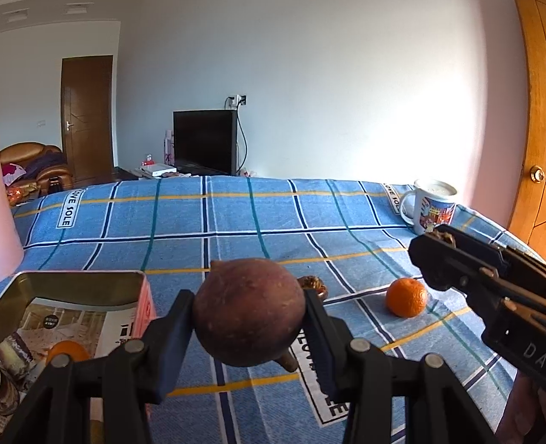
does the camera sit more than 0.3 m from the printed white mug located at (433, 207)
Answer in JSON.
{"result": true}
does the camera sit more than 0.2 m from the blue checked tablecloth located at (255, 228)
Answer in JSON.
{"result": true}
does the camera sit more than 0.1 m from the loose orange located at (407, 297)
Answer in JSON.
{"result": true}
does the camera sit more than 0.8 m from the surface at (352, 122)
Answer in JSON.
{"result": true}
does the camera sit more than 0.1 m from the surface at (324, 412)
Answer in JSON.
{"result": true}
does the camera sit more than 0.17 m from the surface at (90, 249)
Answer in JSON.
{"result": true}
